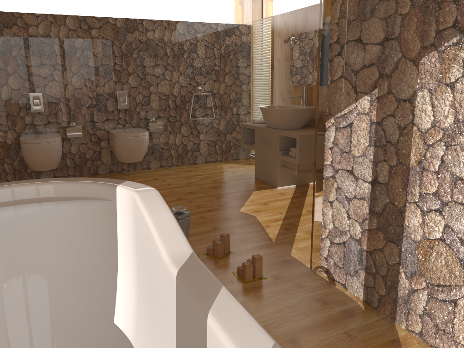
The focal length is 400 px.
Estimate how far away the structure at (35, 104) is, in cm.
416.3
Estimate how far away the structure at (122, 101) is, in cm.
453.0
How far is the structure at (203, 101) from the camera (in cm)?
487.3
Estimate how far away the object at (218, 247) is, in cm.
247.8
